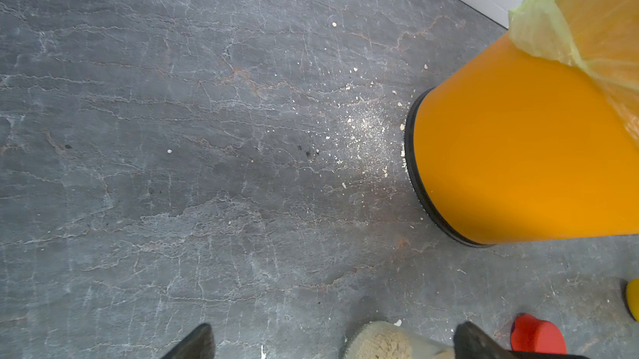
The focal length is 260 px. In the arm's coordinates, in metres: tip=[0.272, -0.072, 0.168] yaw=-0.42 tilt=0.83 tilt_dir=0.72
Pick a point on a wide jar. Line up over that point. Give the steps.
Wide jar: pixel (366, 351)
Spot straight below the gripper: (261, 288)
Offset right in the image ≈ 0.089 m
Offset up in the image ≈ -0.050 m
Image right, in the arm's axes = (cos(yaw), sin(yaw)) = (cos(-0.42), sin(-0.42)) = (0.913, -0.408)
Image up, in the arm's axes = (-sin(yaw), cos(yaw)) = (0.408, 0.913)
Move = offset right × image right + offset up × image up = 0.089 × (0.913, -0.408) + (-0.050) × (0.408, 0.913) = (0.061, -0.082) m
Target = tip + move = (0.272, -0.072) + (0.061, -0.082) = (0.333, -0.154) m
Length of the move = √(0.061² + (-0.082)²) = 0.102 m
Already lined up (within 0.02 m)? 0.102 ≥ 0.02, so no
